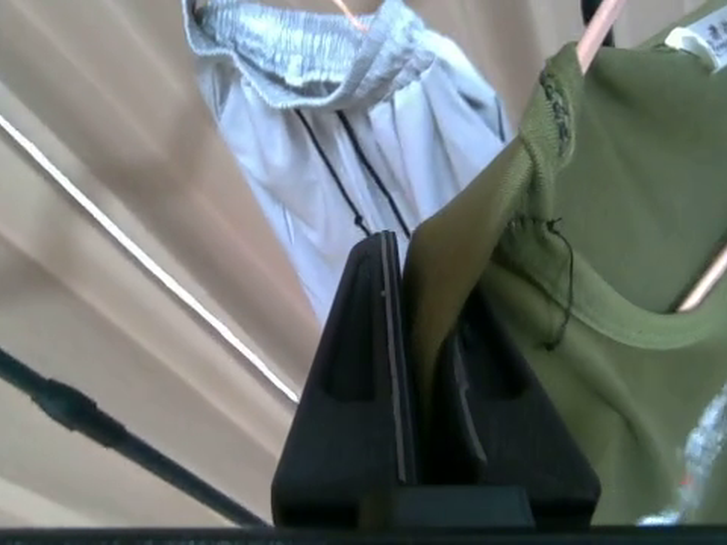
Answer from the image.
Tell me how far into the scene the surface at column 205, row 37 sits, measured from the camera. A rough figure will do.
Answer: 17 inches.
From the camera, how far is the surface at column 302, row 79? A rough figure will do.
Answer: 16 inches.
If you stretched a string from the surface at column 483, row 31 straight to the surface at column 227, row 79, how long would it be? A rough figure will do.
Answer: 17 inches.
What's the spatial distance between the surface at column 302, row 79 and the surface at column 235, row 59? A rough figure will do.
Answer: 3 inches.
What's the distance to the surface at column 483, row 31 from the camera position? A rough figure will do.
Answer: 28 inches.
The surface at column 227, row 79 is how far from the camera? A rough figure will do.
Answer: 18 inches.
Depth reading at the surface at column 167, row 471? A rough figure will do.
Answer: 21 inches.
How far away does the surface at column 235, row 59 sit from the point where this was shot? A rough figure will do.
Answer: 17 inches.
